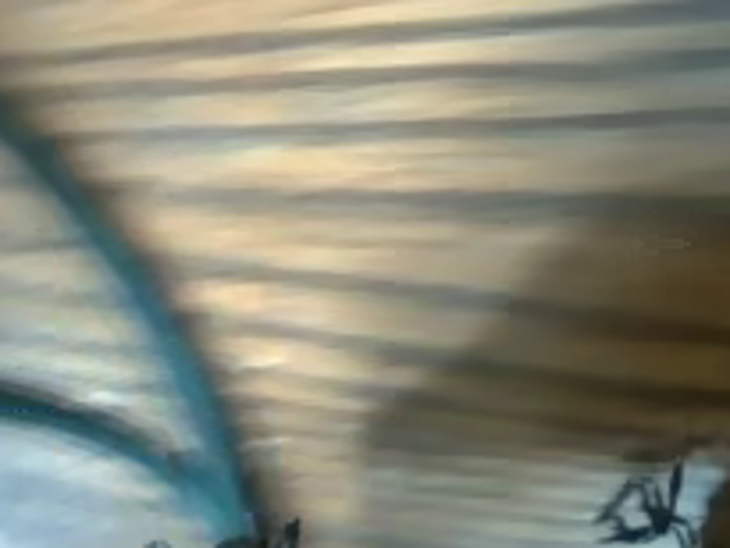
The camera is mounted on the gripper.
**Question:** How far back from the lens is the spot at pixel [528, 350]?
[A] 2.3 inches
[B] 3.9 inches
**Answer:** B

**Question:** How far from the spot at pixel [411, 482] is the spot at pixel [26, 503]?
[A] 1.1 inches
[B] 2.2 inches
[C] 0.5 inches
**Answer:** B

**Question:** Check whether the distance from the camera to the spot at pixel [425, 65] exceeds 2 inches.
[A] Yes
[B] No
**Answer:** A

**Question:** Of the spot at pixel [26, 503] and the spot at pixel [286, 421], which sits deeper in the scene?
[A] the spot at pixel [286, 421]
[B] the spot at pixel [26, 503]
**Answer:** B

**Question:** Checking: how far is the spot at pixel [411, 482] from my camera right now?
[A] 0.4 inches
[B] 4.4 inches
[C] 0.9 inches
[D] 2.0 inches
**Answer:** B

